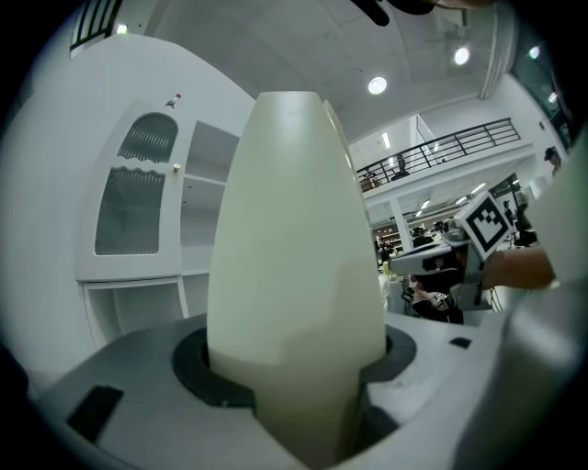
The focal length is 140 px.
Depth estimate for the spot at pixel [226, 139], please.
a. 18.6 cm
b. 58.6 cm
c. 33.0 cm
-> b.
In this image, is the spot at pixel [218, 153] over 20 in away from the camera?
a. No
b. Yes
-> b.
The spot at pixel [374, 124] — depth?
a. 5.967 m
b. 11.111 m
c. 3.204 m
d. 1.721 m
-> c.
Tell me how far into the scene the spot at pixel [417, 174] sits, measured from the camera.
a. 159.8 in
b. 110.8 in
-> b.
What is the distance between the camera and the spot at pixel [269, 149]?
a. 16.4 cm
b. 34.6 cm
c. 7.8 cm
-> c.
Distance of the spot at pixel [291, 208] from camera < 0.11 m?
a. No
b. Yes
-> b.
